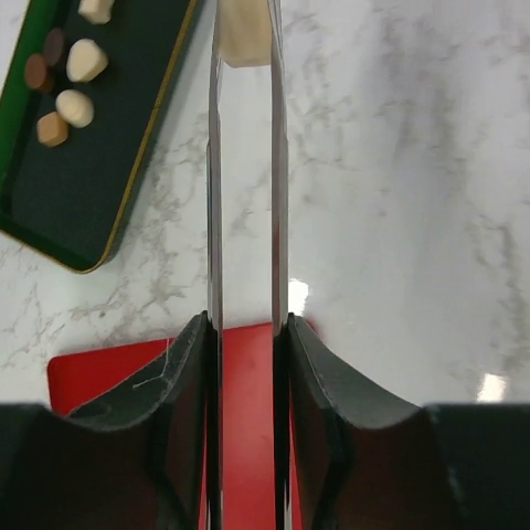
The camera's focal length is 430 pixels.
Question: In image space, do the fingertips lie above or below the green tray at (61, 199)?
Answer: below

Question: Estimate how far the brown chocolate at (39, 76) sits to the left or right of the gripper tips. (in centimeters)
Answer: left by 19.0 centimeters

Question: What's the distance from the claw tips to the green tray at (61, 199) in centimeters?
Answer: 31.3 centimeters

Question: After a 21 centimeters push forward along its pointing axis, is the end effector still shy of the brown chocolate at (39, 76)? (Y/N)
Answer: Y

